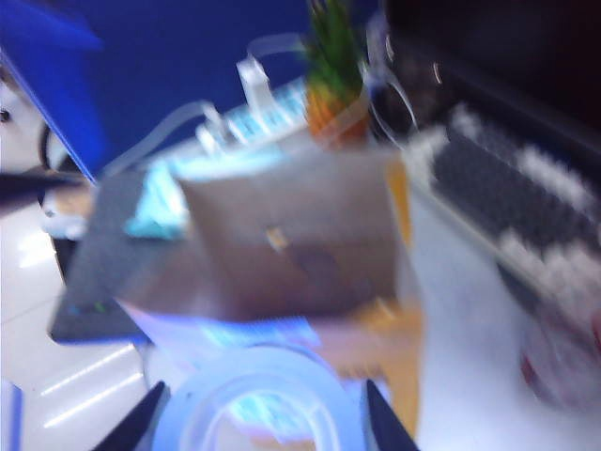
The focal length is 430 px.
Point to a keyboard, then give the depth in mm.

x=525, y=207, 512 mm

